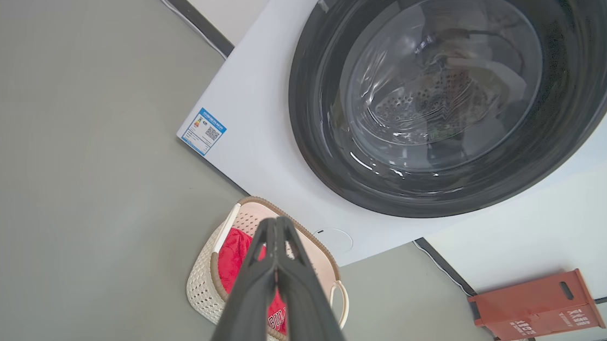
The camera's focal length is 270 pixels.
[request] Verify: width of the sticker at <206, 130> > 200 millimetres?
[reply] nope
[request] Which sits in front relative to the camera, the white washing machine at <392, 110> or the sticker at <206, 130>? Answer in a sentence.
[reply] For the white washing machine at <392, 110> versus the sticker at <206, 130>, closer to the camera is the white washing machine.
